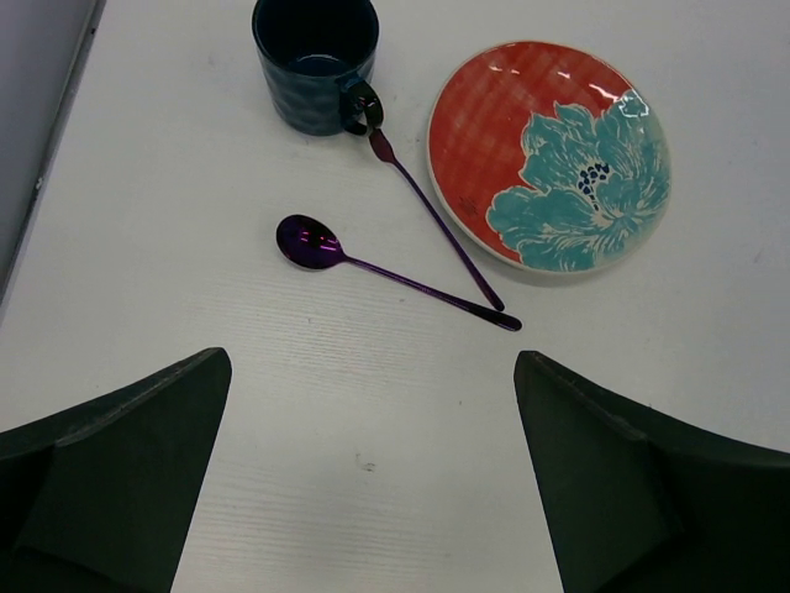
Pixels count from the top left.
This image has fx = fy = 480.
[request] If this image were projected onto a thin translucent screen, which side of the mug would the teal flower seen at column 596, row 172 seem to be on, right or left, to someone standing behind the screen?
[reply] left
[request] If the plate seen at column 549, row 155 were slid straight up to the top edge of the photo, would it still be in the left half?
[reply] no
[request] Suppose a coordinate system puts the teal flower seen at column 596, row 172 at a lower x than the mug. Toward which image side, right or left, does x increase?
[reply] left
